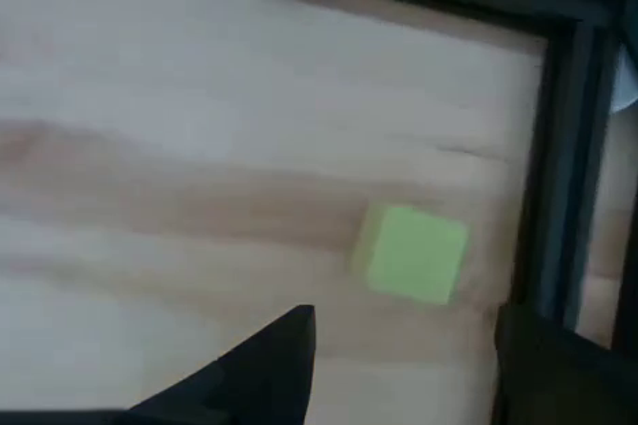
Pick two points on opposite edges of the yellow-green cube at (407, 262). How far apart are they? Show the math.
Real size: about 3.0 cm
Opposite edges: (399, 295), (420, 209)
Size in the image = sqrt((420 - 399)^2 + (295 - 209)^2) = 89 px
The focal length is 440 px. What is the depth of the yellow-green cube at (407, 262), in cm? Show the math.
Distance = focal length * real size / size in the image = 440 * 3.0 / 89 = 14.8 cm
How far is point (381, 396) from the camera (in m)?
0.18
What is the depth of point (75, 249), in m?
0.15
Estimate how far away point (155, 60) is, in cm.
15.2
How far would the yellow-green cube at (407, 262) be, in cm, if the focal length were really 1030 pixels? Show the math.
Distance = focal length * real size / size in the image = 1030 * 3.0 / 89 = 34.7 cm
